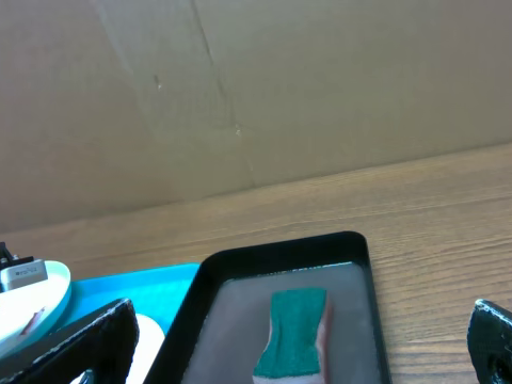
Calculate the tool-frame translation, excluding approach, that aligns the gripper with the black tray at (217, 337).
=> 8.3 cm left / 20.0 cm down.
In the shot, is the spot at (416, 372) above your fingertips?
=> No.
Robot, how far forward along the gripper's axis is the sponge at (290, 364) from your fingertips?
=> 10.7 cm.
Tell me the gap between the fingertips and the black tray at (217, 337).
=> 27.9 cm.
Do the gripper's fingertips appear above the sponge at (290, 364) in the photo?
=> Yes.
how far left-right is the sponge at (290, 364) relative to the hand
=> 0.8 cm left.
